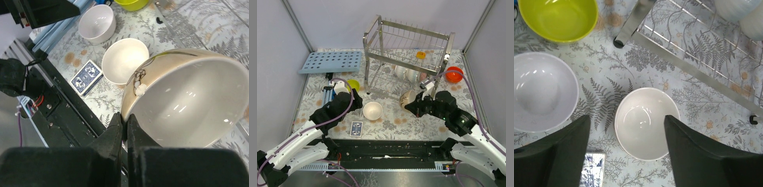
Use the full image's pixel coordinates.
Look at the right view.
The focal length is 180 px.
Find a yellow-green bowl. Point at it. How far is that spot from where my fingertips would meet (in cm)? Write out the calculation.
Where the fingertips would meet: at (628, 116), depth ≈ 14.9 cm
Yellow-green bowl: at (557, 12), depth ≈ 30.7 cm
Ahead = object depth - fingertip depth = 30.7 - 14.9 = 15.8 cm
Right of the fingertips ≈ -12.4 cm
Down from the fingertips ≈ -15.9 cm
Straight-line distance = sqrt(ahead^2 + right^2 + down^2) = sqrt(15.8^2 + (-12.4)^2 + (-15.9)^2) = 25.6 cm
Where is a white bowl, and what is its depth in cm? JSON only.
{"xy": [647, 122], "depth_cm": 34.4}
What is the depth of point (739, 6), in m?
0.324
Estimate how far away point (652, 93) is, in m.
0.303
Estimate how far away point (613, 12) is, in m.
0.354
